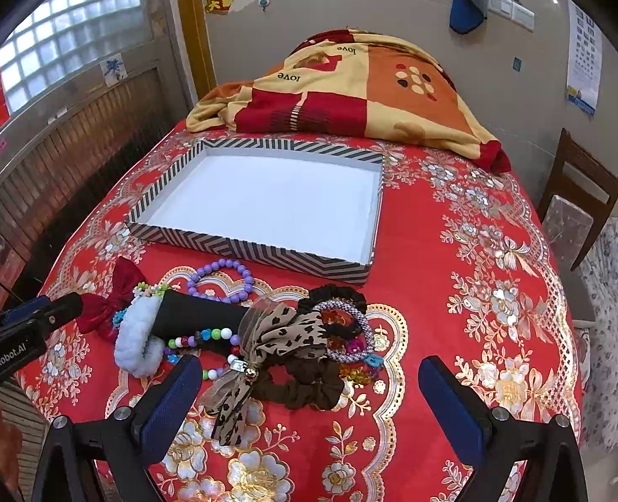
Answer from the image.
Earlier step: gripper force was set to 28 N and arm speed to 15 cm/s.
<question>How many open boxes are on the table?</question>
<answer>There is one open box on the table.</answer>
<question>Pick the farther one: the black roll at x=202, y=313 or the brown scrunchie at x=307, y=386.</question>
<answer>the black roll</answer>
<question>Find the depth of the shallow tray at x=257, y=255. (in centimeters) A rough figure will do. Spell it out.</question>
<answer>twenty-seven centimetres</answer>
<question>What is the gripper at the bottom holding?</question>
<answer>It isn't holding anything; its jaws are open and empty.</answer>
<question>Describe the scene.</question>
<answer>A table with a red floral cloth holds a pile of hair accessories and beaded bands in front of an open, empty box. A patterned blanket lies behind the box, and a wooden chair stands to the right. Black gripper parts are visible at the bottom and left.</answer>
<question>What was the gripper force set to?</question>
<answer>The gripper force was set to 28 N.</answer>
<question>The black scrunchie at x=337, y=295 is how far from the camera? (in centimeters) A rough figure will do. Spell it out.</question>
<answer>twenty-five centimetres</answer>
